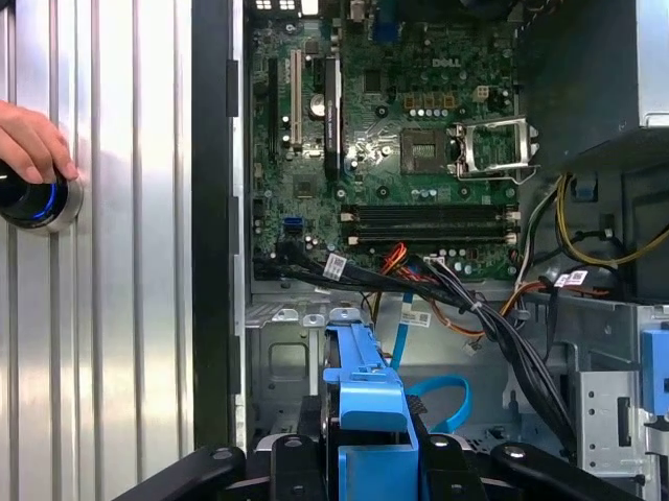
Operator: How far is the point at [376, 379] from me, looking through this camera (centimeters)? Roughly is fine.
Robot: The depth is 13 centimeters.
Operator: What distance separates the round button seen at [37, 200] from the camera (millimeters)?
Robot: The camera is 357 millimeters from the round button seen at [37, 200].
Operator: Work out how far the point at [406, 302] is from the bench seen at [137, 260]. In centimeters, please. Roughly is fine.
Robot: Around 26 centimeters.
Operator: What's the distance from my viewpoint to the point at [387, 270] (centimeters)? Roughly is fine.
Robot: Around 32 centimeters.
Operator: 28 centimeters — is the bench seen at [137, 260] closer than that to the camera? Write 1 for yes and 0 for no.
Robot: 0
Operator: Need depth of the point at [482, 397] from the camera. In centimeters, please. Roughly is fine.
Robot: The depth is 40 centimeters.
